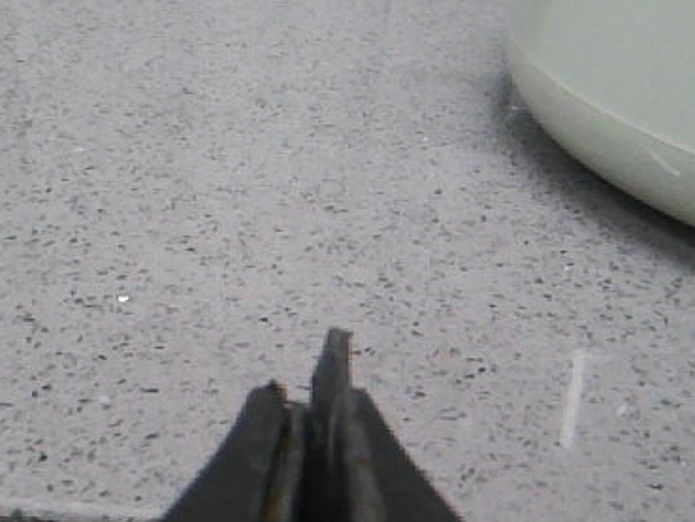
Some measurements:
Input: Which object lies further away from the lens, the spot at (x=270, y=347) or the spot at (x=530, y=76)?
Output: Probably the spot at (x=530, y=76).
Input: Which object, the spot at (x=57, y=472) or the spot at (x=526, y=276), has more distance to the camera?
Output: the spot at (x=526, y=276)
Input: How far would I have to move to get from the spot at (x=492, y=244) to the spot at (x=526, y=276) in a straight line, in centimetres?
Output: About 1.8 centimetres apart.
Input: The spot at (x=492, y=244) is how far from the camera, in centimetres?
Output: Maybe 28.5 centimetres.
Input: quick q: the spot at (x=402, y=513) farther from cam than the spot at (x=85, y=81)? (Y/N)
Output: N
